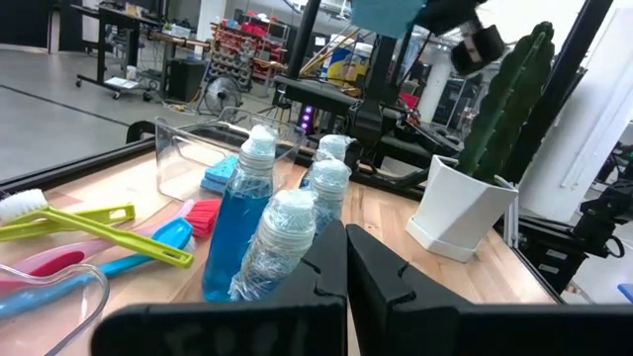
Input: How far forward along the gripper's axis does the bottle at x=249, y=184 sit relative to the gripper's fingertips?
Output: The bottle at x=249, y=184: 170 millimetres.
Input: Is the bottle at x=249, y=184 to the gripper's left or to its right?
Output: Confirmed: left.
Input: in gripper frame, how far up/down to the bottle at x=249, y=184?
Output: Move the gripper 45 millimetres down.
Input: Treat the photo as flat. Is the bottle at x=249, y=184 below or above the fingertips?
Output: The bottle at x=249, y=184 appears above the fingertips in the photo.
